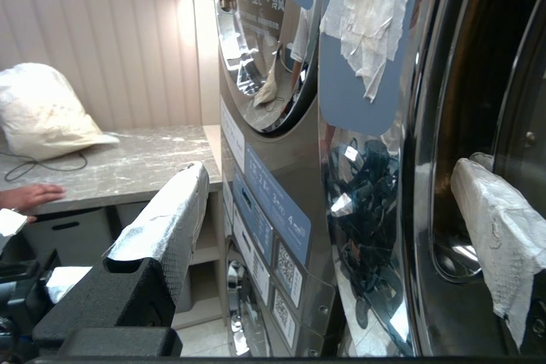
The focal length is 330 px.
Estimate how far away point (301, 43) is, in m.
0.42
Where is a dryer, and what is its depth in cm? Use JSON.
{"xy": [285, 315], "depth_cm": 66.3}
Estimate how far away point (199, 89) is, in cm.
152.2
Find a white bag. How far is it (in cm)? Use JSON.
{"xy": [47, 125], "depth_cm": 111.9}
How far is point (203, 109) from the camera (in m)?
1.58
